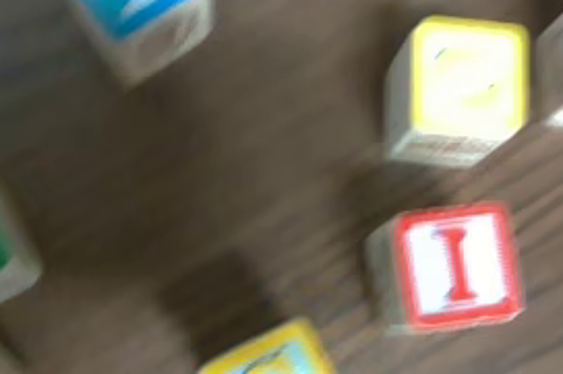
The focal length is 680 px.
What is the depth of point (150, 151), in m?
0.201
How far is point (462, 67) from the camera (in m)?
0.179
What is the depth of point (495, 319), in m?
0.171
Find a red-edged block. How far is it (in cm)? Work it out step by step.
Location: (443, 253)
Edges: (436, 209), (453, 329)
Apparent size = √((453 - 436)² + (329 - 209)²) = 121 px
Real size ≈ 3.1 cm
Distance = focal length · real size / apparent size = 680 · 3.1 / 121 = 17.4 cm
